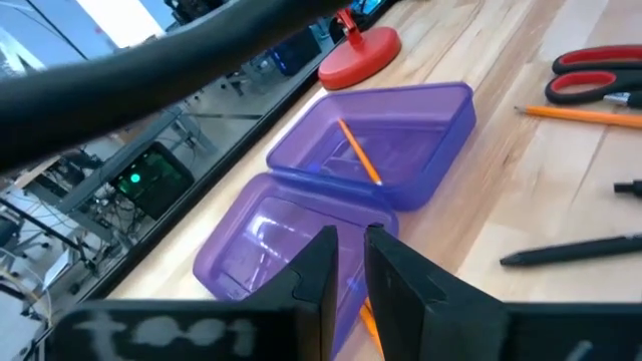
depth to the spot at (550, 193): 22.6 cm
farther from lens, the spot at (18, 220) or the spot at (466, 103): the spot at (18, 220)
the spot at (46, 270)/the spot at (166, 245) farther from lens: the spot at (46, 270)
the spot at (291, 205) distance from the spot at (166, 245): 23.0 cm
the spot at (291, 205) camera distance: 35.2 cm
